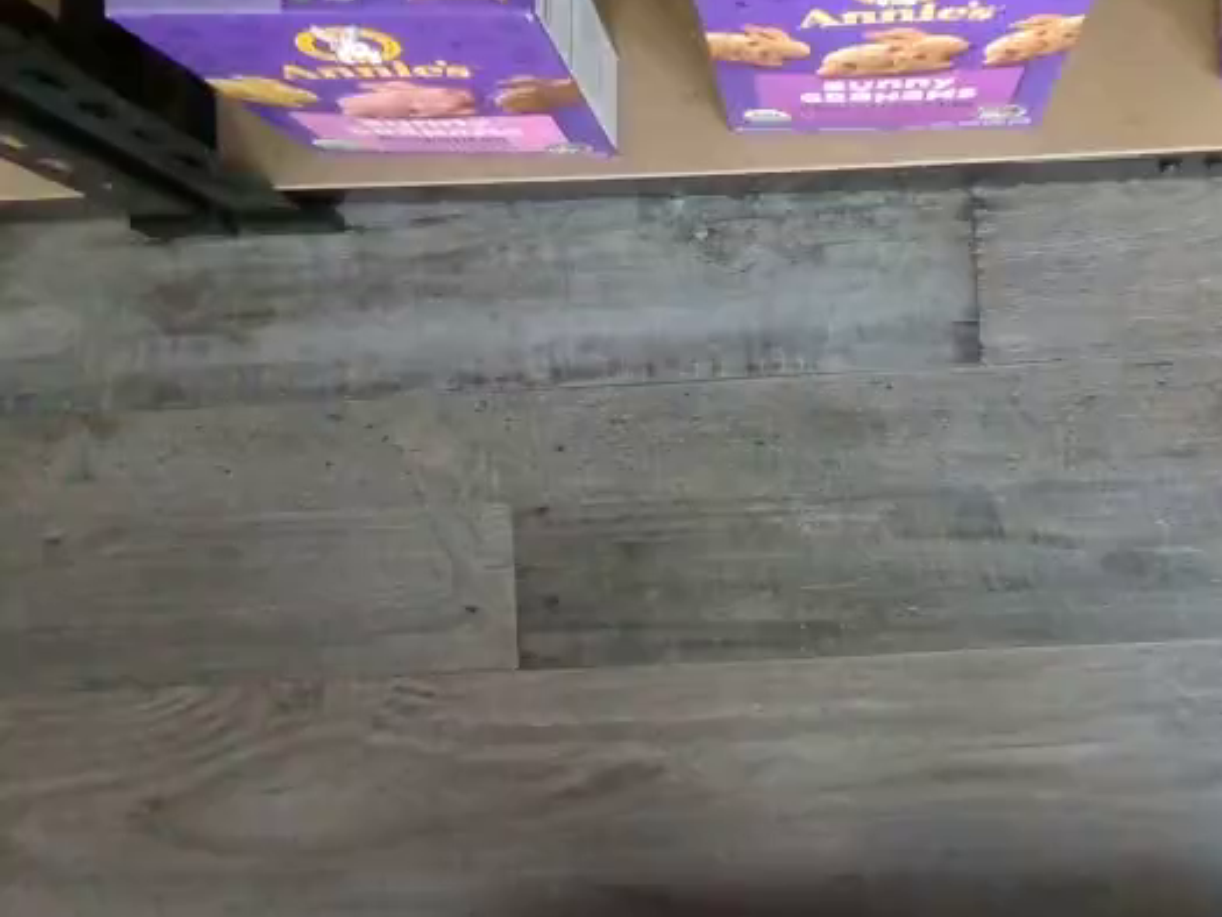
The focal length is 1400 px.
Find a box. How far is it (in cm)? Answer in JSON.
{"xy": [352, 54], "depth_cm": 48.1}
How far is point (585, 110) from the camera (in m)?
0.56
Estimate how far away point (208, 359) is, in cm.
72.3
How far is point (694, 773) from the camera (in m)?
0.70
